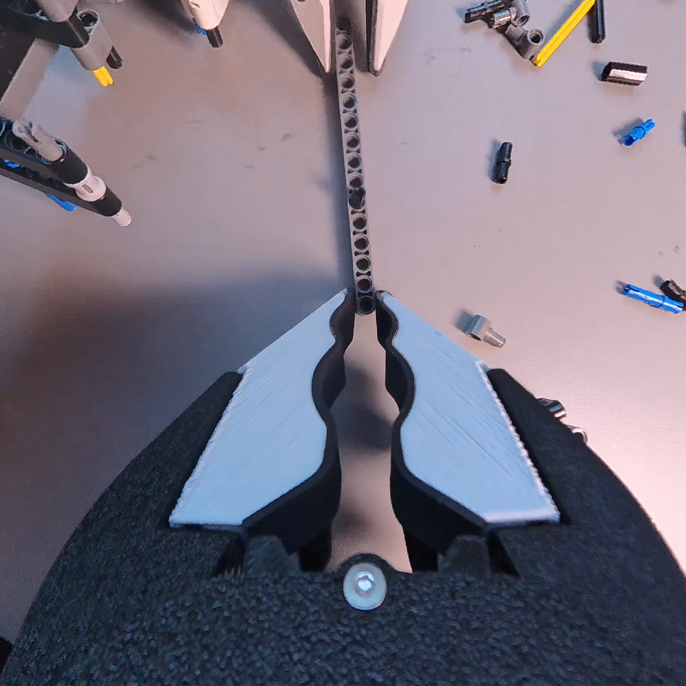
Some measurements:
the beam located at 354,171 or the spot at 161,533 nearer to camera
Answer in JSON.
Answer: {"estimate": "spot at 161,533"}
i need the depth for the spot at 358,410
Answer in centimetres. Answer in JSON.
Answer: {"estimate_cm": 15.4}
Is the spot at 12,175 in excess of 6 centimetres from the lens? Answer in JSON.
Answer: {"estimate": true}
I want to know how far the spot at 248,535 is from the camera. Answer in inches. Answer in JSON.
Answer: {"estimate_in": 2.5}
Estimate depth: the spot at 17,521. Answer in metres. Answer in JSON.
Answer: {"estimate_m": 0.148}
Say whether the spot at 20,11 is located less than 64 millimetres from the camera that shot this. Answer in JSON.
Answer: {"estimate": false}
